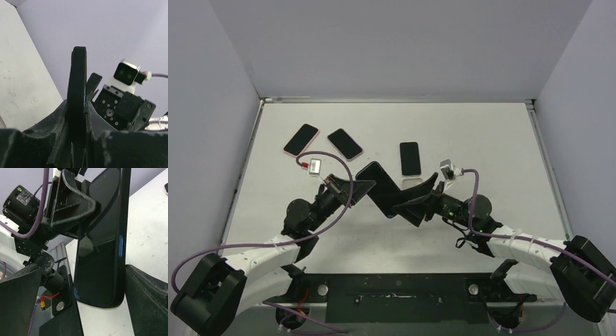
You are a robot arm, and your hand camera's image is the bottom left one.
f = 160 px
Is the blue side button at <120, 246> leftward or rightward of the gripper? right
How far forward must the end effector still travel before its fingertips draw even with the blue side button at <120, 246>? ~7 mm
